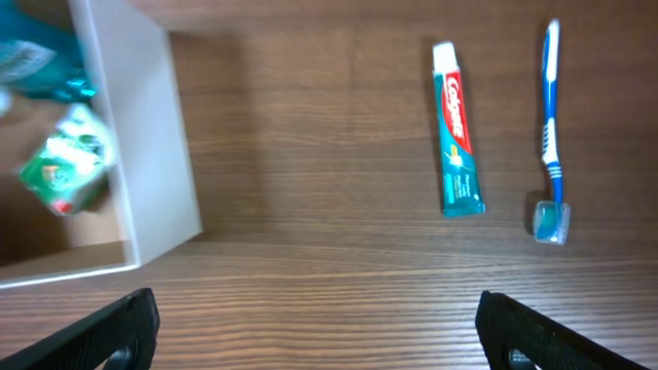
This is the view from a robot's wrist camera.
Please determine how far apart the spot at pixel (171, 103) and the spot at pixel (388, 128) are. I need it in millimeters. about 190 mm
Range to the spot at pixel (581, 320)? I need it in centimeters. about 30.6 cm
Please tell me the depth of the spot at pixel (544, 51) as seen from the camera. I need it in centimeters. about 28.1 cm
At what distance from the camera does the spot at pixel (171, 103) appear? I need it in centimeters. about 28.6 cm
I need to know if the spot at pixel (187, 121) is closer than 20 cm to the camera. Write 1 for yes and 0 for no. 0
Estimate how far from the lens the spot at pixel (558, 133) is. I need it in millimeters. about 292 mm
